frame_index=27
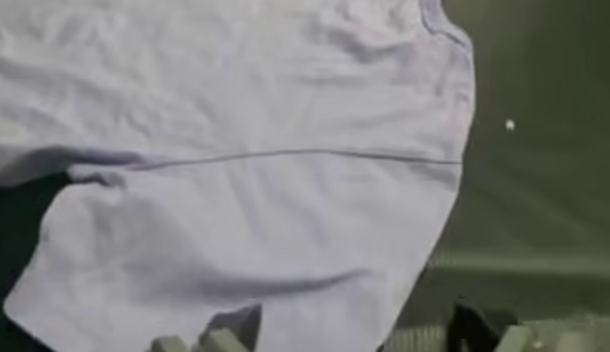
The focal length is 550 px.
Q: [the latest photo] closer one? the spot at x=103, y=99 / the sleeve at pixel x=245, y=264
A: the sleeve at pixel x=245, y=264
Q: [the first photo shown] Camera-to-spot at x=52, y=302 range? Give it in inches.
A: around 9.9 inches
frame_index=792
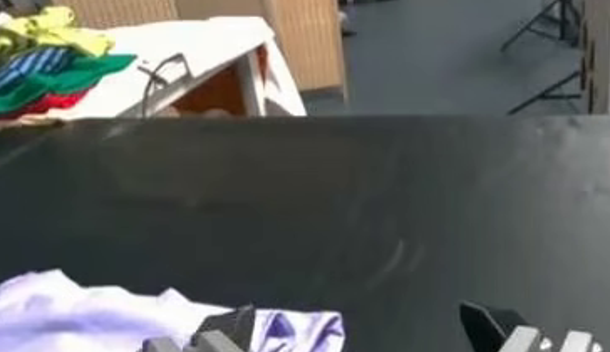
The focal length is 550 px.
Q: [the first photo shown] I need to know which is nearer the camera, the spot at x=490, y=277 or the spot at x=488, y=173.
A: the spot at x=490, y=277
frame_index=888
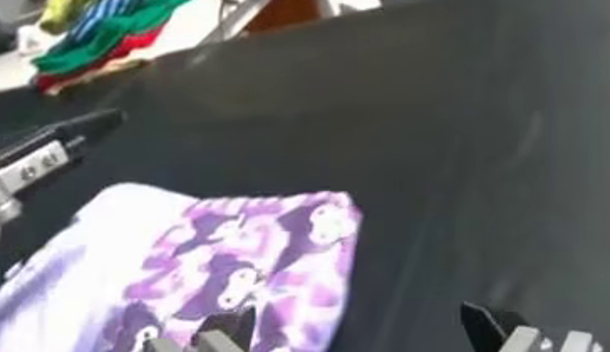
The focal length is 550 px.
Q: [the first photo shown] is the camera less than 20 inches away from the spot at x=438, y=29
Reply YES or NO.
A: YES
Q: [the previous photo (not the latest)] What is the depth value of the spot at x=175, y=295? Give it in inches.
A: around 15.2 inches
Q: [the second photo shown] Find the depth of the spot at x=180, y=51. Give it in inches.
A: around 42.8 inches
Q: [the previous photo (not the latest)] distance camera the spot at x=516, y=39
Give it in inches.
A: around 124.5 inches
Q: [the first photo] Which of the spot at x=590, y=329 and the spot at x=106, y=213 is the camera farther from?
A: the spot at x=106, y=213
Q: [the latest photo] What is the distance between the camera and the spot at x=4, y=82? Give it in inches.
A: around 45.0 inches
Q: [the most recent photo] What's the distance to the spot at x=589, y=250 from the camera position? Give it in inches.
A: around 10.4 inches
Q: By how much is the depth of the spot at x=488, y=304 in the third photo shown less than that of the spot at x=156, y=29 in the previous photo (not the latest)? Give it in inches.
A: 41.5 inches
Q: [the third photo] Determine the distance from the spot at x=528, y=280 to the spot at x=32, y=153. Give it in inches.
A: around 11.1 inches
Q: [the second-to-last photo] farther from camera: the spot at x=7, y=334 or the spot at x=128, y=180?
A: the spot at x=128, y=180
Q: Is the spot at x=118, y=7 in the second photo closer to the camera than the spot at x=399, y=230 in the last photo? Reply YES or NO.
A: NO
